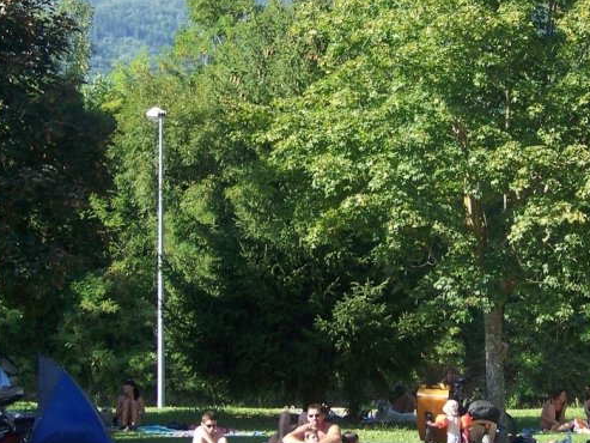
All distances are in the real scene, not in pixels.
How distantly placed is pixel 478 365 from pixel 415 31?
2505 cm

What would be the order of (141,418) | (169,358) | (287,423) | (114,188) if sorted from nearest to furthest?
(287,423), (114,188), (141,418), (169,358)

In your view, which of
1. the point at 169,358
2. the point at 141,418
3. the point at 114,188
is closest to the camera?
the point at 114,188

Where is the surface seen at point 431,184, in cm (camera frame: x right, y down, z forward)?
(219, -58, 2018)

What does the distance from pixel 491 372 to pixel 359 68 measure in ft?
18.8

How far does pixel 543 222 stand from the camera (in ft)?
62.5

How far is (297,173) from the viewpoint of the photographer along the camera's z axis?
2427 centimetres

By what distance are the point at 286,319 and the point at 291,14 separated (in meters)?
12.7

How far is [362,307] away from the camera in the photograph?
1016 inches

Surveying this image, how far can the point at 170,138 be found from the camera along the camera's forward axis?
141ft

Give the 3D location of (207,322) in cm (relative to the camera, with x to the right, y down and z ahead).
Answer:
(-183, 212, 2684)

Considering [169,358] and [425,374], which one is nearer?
[425,374]

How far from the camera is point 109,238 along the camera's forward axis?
21015 millimetres

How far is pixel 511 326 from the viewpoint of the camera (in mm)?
43693

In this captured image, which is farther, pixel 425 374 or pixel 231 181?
pixel 231 181

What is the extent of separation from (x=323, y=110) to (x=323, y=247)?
4520 millimetres

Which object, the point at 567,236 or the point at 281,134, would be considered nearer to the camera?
the point at 567,236

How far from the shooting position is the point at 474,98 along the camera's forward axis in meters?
20.8

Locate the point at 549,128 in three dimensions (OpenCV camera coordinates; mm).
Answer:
(4121, -1497, 20198)

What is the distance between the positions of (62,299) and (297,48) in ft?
37.4

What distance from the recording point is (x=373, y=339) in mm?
26229

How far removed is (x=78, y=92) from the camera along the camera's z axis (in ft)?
66.4

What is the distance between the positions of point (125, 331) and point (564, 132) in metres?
25.4
